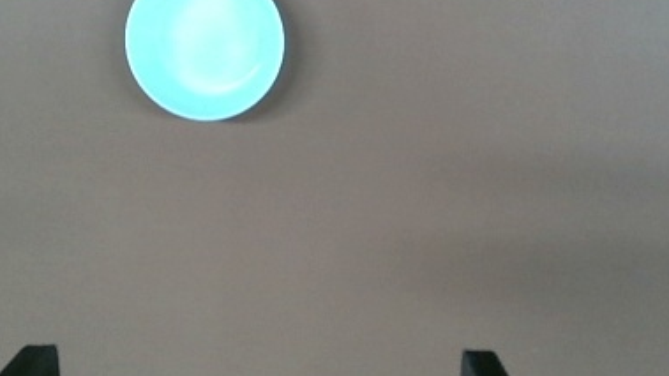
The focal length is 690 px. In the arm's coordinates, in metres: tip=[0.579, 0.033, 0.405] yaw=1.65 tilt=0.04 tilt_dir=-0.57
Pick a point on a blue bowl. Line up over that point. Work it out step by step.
Blue bowl: at (203, 40)
Going straight down, the gripper lands at: (304, 118)
Error right in the picture ≈ -0.081 m
Error up in the picture ≈ 0.066 m
Picture right, in the arm's axes = (cos(yaw), sin(yaw)) = (cos(1.65), sin(1.65)) = (-0.079, 0.997)
Picture up, in the arm's axes = (-sin(yaw), cos(yaw)) = (-0.997, -0.079)
Move = error right · picture right + error up · picture up = -0.081 · (-0.079, 0.997) + 0.066 · (-0.997, -0.079) = (-0.059, -0.086) m
Target = tip + move = (0.579, 0.033) + (-0.059, -0.086) = (0.520, -0.053) m
Distance to move = √((-0.059)² + (-0.086)²) = 0.104 m
Lined up to begin with (within 0.02 m)? 0.104 ≥ 0.02, so no
